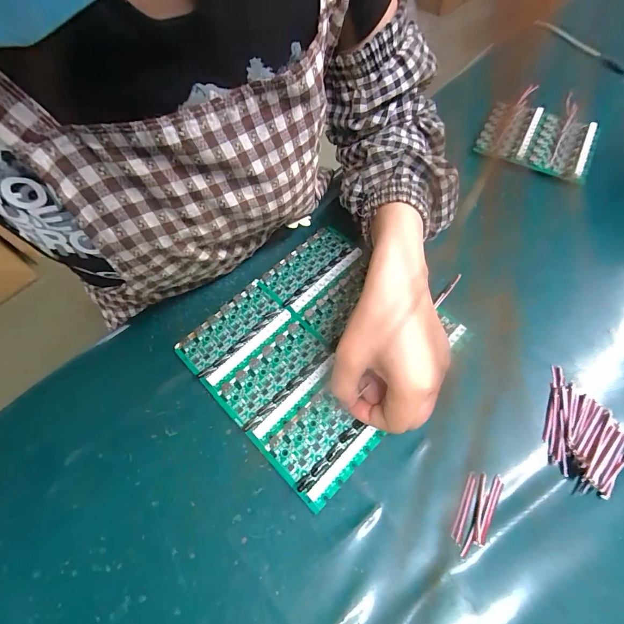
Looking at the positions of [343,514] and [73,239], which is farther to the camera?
[343,514]

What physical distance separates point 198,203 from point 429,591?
304mm

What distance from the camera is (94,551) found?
0.836 feet

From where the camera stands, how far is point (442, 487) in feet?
0.857

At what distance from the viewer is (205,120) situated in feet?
0.658

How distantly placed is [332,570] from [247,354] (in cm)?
17.7

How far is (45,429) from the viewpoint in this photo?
0.296 m

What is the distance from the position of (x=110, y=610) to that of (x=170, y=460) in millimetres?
99

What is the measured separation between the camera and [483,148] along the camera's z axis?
41.5 centimetres

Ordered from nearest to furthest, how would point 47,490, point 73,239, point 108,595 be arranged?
point 73,239
point 108,595
point 47,490

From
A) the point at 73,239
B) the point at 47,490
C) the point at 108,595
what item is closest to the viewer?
the point at 73,239

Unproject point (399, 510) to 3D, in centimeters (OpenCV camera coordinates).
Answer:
(6.5, 14.8, 25.7)

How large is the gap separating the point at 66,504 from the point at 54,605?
6.3 cm

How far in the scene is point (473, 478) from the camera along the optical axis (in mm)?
262

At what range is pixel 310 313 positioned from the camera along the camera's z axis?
0.333m

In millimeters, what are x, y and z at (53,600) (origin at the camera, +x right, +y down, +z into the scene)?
(-182, 203, 243)

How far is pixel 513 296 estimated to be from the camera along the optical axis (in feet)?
1.261

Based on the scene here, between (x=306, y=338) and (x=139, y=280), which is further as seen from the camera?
(x=306, y=338)

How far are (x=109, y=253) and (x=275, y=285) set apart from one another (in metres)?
0.160

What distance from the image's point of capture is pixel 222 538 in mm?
257

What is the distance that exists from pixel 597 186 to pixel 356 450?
1.529 feet

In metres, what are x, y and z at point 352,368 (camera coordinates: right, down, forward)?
(0.029, 0.041, 0.247)

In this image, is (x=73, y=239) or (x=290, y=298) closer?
(x=73, y=239)
